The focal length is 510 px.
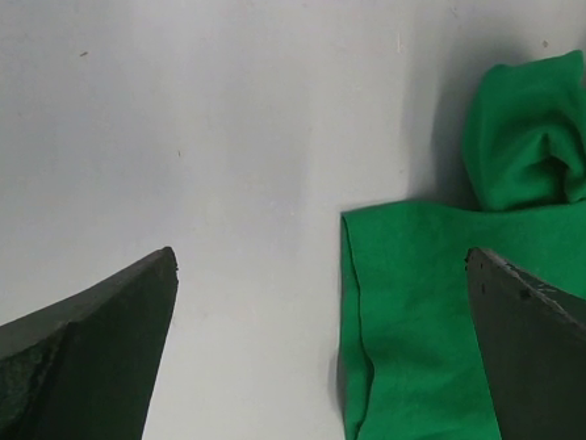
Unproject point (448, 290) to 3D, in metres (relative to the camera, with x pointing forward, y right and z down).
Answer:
(0.288, 0.089, 0.040)

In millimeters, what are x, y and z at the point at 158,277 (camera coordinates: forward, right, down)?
(135, -35, 15)

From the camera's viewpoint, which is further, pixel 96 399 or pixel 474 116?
pixel 474 116

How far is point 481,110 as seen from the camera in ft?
0.87

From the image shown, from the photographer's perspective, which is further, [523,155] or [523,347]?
[523,155]

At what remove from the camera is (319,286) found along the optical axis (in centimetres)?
27.0

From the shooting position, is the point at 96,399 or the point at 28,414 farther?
the point at 96,399

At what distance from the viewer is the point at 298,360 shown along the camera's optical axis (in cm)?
27.3

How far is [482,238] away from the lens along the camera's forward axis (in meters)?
0.28

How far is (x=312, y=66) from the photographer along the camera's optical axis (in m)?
0.25

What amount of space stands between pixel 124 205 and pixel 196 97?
5.7 centimetres

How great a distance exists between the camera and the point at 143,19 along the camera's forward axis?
21.6 centimetres

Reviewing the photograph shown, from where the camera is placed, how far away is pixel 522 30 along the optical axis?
0.939 feet

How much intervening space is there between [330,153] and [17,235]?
14.5cm

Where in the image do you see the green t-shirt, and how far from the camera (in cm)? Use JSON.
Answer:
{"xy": [426, 301], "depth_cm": 28.6}

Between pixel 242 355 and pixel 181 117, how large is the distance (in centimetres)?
12.1

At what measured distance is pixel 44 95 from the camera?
208 mm

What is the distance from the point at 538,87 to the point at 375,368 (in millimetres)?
175
